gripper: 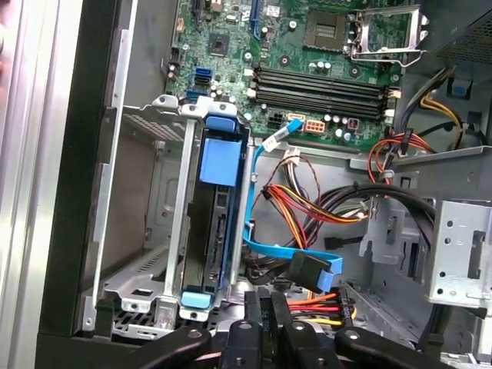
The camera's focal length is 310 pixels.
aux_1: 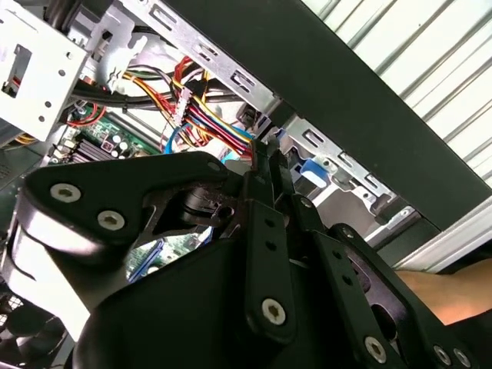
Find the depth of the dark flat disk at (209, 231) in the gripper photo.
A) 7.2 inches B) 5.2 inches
A) 7.2 inches
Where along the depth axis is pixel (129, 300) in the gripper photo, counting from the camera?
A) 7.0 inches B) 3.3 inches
A) 7.0 inches
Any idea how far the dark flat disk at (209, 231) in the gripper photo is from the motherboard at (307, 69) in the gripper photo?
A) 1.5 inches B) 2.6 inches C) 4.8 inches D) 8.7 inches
D) 8.7 inches
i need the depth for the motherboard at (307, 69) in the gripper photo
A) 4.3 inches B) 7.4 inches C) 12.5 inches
C) 12.5 inches
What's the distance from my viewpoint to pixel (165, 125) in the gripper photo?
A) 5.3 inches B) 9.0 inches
B) 9.0 inches
